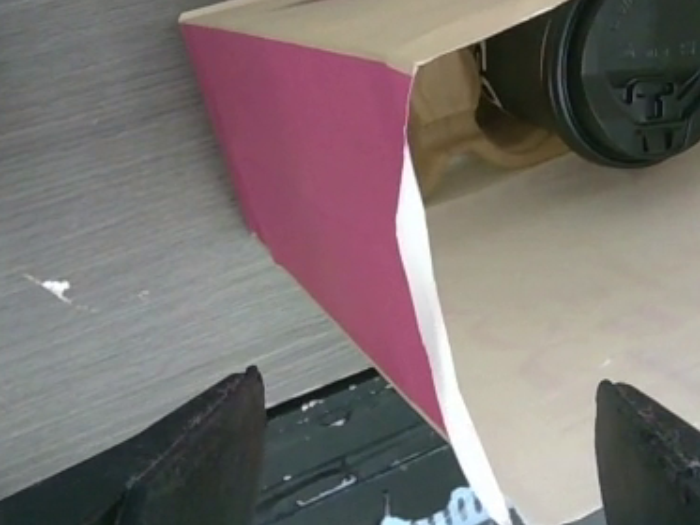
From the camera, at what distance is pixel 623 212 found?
33.0cm

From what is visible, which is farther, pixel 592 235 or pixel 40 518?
pixel 592 235

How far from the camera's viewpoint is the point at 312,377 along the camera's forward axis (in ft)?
1.482

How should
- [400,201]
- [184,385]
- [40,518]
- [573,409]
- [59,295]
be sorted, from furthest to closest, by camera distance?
[184,385] → [59,295] → [573,409] → [400,201] → [40,518]

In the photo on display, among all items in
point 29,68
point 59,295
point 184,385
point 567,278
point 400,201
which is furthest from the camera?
point 184,385

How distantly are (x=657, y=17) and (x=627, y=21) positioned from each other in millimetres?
15

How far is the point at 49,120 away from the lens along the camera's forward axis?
379mm

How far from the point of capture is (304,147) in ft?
0.749

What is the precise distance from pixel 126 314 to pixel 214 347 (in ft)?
0.155

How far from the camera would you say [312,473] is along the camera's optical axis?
1.527 feet

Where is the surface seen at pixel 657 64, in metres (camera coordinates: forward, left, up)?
(0.331, -0.129, 0.083)

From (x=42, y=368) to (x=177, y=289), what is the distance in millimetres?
73

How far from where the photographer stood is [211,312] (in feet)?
1.392

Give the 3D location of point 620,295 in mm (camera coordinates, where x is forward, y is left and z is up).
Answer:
(269, -92, -11)

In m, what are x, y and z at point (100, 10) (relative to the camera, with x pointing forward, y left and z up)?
(0.374, 0.108, 0.111)

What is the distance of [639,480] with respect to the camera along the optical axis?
0.110 m

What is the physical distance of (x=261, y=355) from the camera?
0.439 m

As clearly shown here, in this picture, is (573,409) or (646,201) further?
(646,201)

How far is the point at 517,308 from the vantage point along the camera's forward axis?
0.923ft

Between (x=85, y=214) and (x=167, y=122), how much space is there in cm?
5.7

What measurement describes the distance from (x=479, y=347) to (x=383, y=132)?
12.3 centimetres

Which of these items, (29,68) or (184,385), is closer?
(29,68)

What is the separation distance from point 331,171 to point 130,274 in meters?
0.227
